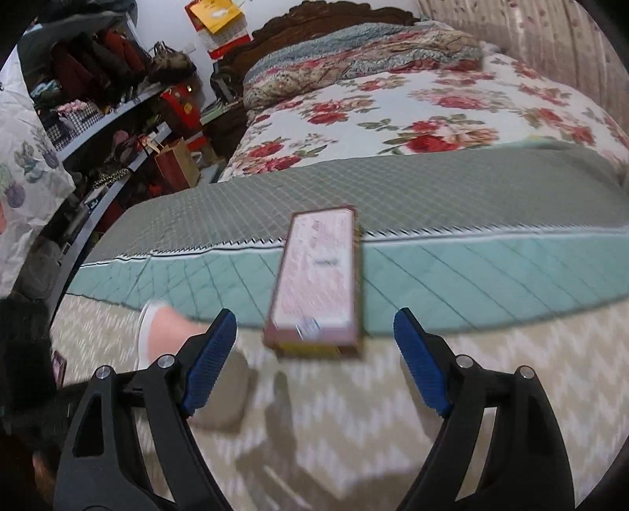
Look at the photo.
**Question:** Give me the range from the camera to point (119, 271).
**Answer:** ~299mm

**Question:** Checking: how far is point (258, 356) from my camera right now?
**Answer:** ~160mm

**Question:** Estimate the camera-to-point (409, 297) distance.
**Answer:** ~159mm

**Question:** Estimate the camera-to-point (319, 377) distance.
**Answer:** ~140mm

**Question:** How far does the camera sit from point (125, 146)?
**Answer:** ~989mm

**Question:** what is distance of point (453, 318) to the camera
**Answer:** ~138mm

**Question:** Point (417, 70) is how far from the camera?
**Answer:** ~824mm

